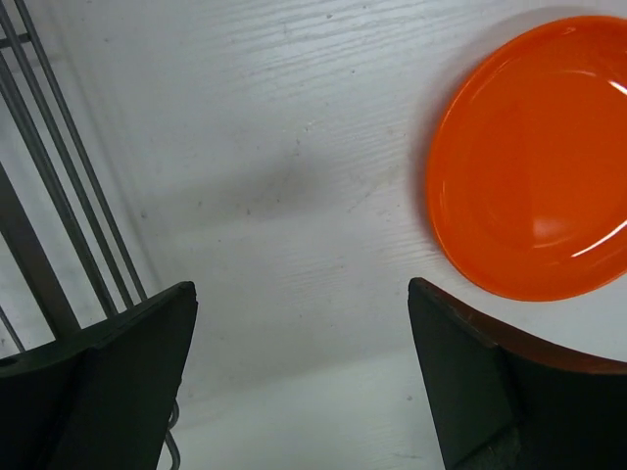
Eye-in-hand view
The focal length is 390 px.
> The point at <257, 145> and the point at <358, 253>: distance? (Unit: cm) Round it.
9 centimetres.
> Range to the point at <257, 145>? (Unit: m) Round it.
0.21 metres.
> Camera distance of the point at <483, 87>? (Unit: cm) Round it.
20 centimetres.
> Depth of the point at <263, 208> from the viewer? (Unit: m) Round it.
0.22 metres.
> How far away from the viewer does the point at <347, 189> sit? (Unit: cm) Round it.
22 centimetres.
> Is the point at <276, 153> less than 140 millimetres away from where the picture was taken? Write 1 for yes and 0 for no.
0
